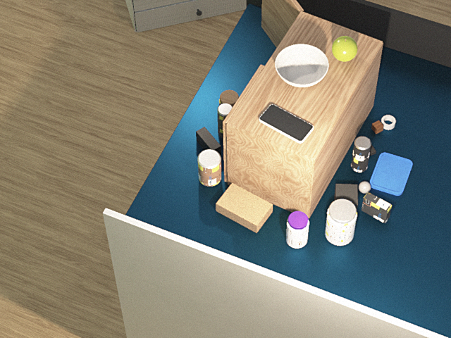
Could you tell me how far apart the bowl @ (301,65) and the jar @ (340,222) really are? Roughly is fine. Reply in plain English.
The distance from the bowl @ (301,65) to the jar @ (340,222) is 0.5 m.
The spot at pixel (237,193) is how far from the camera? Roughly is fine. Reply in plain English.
The image puts the spot at pixel (237,193) at a depth of 3.5 m.
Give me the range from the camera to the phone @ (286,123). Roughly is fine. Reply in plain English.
The estimated depth of the phone @ (286,123) from the camera is 3.3 m.
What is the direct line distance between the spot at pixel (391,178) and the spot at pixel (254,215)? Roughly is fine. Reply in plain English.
The distance separating the spot at pixel (391,178) and the spot at pixel (254,215) is roughly 0.5 m.
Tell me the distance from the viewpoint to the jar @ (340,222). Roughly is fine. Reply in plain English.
In this image, the depth of the jar @ (340,222) is roughly 3.3 m.
